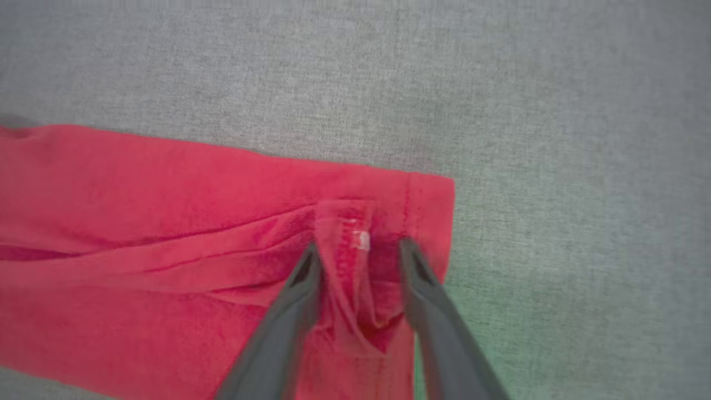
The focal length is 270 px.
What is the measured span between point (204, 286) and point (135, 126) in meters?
0.090

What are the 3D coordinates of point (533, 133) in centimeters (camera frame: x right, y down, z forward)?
(8.4, -3.1, 12.7)

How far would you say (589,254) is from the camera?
118 mm

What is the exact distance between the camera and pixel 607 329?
0.113 m

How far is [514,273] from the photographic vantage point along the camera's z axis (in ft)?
0.388

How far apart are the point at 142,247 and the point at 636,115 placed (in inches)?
9.64

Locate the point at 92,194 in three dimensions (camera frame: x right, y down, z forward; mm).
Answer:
(-130, -2, 131)

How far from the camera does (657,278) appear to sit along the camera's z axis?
4.51 inches

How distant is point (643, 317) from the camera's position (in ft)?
0.370

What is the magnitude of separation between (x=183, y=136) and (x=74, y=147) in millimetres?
61

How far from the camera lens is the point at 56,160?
5.34 inches

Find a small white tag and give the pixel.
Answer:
(360, 240)

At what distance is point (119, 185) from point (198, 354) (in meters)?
0.090

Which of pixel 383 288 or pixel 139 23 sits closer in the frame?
pixel 383 288

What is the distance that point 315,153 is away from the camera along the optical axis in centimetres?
13.0

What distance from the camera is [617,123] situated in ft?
0.419
